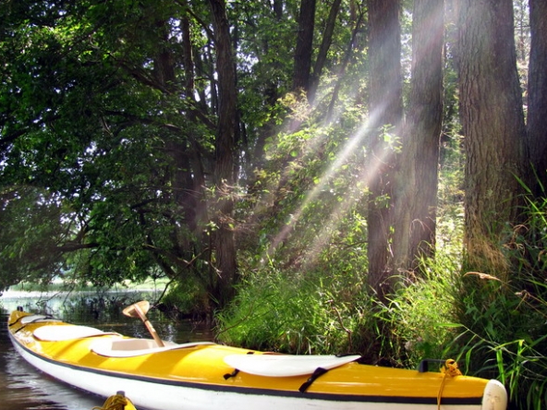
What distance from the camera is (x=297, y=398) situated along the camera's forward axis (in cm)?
371

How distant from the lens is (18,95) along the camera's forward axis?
10086mm

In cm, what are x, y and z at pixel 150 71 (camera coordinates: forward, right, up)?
(1404, -314, 339)

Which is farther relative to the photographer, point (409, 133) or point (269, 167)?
point (269, 167)

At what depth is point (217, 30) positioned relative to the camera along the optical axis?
1038 cm

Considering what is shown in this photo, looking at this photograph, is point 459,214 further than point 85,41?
No

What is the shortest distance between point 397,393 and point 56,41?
356 inches

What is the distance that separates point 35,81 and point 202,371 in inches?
283

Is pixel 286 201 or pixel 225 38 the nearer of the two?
pixel 286 201

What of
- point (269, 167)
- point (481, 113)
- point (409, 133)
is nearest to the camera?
point (481, 113)

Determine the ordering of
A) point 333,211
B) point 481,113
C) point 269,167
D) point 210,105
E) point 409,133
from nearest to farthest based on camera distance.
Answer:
point 481,113, point 409,133, point 333,211, point 269,167, point 210,105

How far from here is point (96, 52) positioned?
1043cm

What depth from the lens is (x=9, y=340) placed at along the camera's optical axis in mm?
10610

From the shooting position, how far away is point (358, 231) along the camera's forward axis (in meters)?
6.95

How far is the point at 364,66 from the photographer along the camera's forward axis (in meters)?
12.3

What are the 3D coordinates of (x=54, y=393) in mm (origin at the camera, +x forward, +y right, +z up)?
(5992, -2371, -2050)

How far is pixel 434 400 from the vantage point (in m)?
3.11

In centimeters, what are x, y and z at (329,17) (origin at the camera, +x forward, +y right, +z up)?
(1250, 127, 426)

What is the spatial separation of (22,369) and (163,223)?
4206 millimetres

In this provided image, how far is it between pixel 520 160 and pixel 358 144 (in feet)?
6.90

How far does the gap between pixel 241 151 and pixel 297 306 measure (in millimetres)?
9579

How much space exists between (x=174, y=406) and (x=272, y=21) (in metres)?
9.76

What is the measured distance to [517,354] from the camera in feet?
10.4
